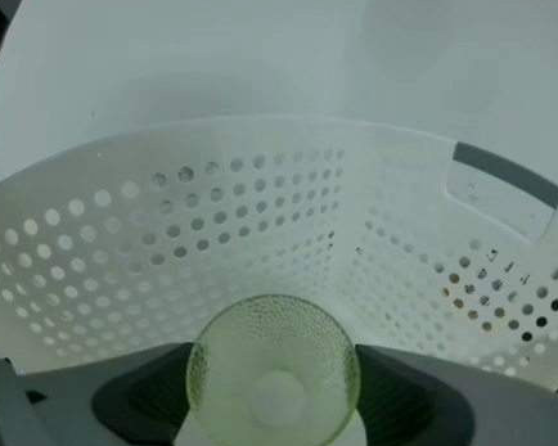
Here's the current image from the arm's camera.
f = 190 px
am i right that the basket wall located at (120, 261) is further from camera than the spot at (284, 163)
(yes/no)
no
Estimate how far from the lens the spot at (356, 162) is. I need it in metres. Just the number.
0.18
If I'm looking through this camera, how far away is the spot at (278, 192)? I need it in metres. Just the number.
0.15
